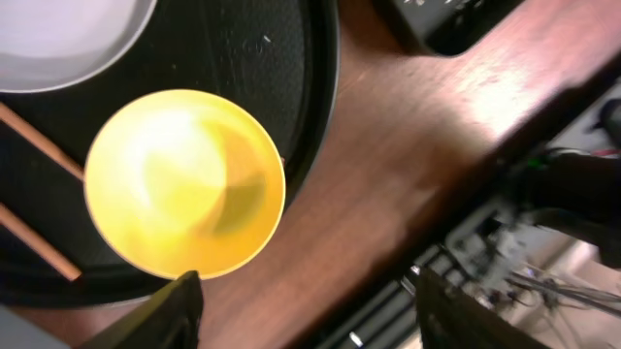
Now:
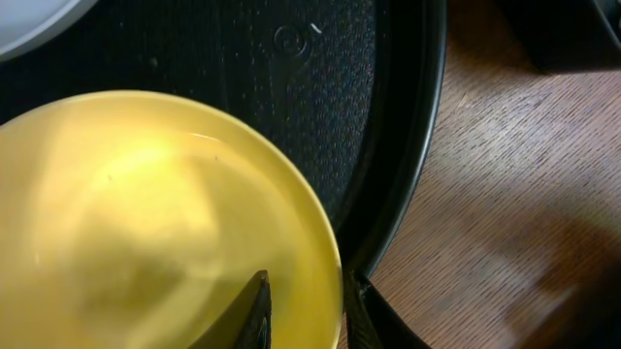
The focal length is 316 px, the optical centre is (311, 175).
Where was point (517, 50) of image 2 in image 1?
[395, 42]
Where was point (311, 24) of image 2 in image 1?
[264, 36]
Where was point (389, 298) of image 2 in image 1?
[324, 197]
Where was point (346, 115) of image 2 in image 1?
[289, 91]
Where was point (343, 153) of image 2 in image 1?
[289, 113]
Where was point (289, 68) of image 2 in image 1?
[253, 64]
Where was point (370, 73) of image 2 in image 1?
[301, 65]
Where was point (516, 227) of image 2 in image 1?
[400, 152]
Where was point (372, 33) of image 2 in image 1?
[301, 40]
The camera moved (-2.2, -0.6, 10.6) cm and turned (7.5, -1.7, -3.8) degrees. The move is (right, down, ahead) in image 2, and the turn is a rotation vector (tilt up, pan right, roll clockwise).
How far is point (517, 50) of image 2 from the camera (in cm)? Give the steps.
Match in image 1: (395, 42)
Lens distortion: small
With the camera's turn undone = (395, 42) rotated by (-7.5, 1.7, 3.8) degrees = (408, 93)
Disparity in x = 408 - 517 = -109 px
Pixels from centre = 408 - 311 = 97 px
Depth = (focal length · move right - pixels from centre · move ahead) / disparity = (316 · (-2.2) - 97 · 10.6) / (-109) = (-695.2 - 1028.2) / (-109) = -1723.4 / (-109) = 15.8 cm
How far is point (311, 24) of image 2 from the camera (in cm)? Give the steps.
Match in image 1: (264, 36)
Lens distortion: small
With the camera's turn undone = (264, 36) rotated by (-7.5, 1.7, 3.8) degrees = (283, 81)
Disparity in y = 81 - 24 = 57 px
Pixels from centre = 81 - 175 = -94 px
Depth = (focal length · move down - pixels from centre · move ahead) / disparity = (316 · (-0.6) - (-94) · 10.6) / 57 = (-189.6 - (-996.4)) / 57 = 806.8 / 57 = 14.2 cm
